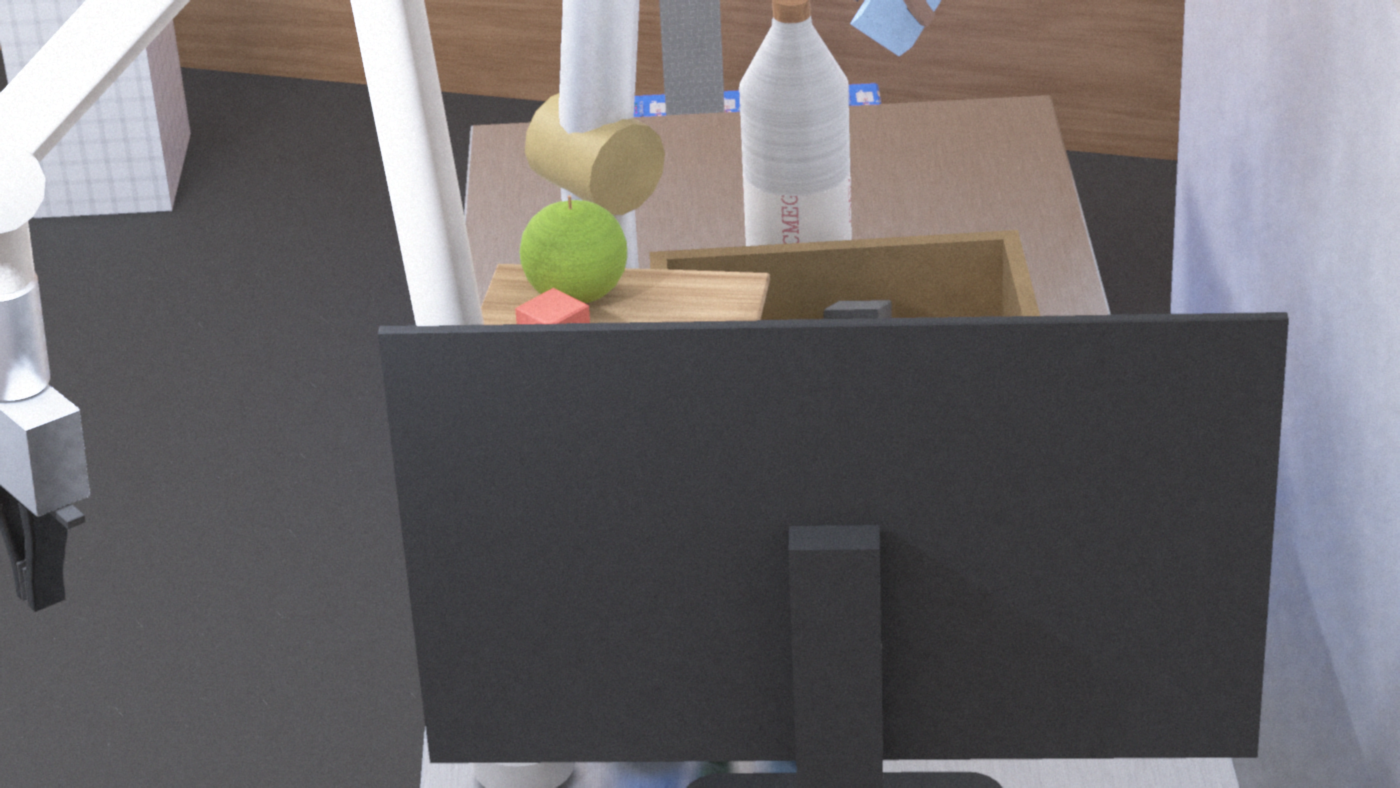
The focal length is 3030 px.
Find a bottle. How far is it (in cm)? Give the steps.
Location: (795, 136)
Edges: (741, 123), (848, 119)
Apparent span = √((848 − 741)² + (123 − 119)²) = 107 px
Real span ≈ 8.7 cm
Depth = focal length × real span / apparent span = 3030 × 8.7 / 107 = 246.4 cm
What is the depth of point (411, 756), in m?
3.535
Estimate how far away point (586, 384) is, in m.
1.802
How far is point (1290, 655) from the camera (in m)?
2.520
